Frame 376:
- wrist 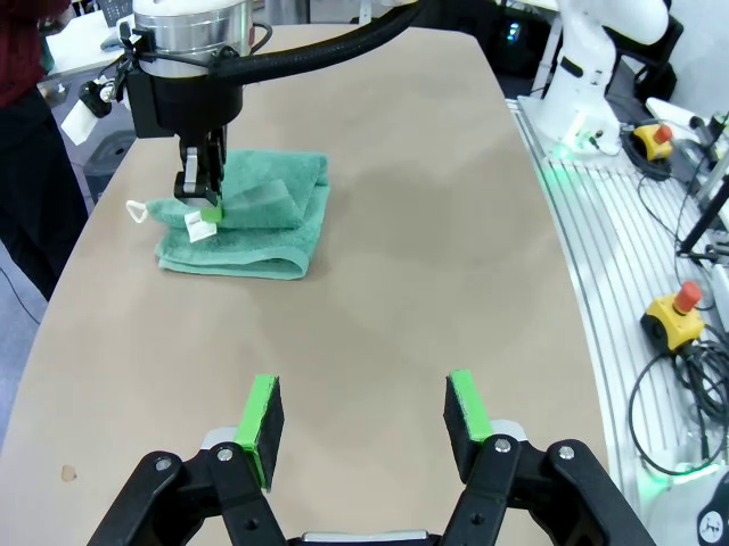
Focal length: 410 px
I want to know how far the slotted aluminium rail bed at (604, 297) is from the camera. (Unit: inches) Roughly 22.9 inches from the viewpoint.
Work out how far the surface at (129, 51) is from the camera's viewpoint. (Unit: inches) Looks like 9.2 inches.
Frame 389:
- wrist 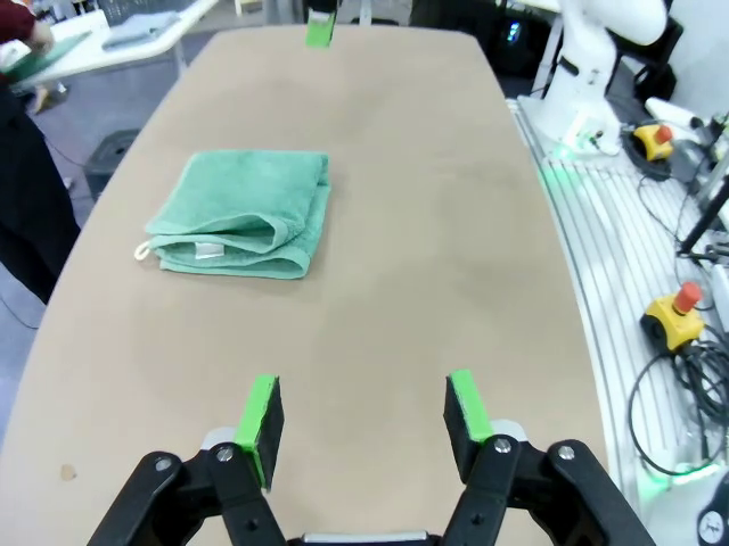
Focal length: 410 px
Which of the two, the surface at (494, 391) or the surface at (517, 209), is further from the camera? The surface at (517, 209) is further away.
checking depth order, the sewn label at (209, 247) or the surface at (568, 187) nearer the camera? I'd say the sewn label at (209, 247).
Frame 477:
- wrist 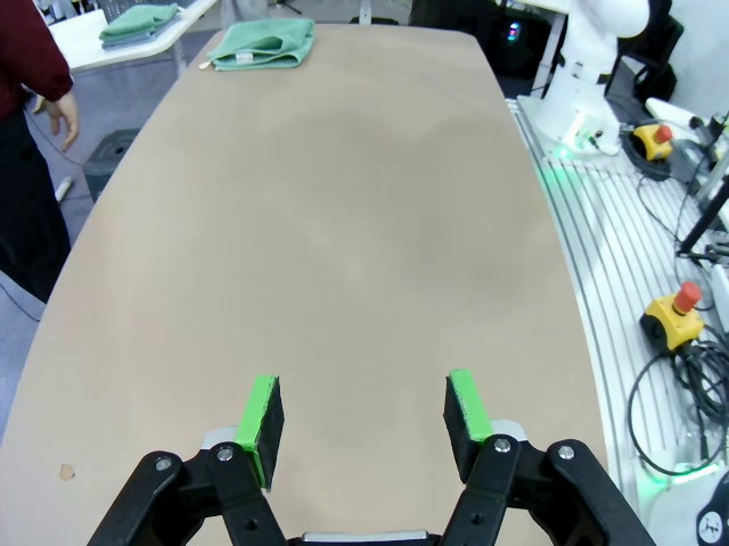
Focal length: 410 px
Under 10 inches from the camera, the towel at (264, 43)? nope
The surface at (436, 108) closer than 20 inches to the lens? nope
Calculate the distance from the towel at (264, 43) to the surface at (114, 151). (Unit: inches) About 36.9 inches, straight-line.
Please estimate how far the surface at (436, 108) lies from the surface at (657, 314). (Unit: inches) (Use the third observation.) That's roughly 18.4 inches.
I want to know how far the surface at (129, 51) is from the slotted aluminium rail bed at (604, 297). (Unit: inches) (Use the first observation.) My estimate is 26.8 inches.
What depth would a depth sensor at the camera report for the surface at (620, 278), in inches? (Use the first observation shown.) Around 23.9 inches.
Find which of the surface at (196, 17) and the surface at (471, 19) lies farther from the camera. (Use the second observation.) The surface at (471, 19) lies farther out.
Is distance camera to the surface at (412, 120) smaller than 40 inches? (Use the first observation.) yep
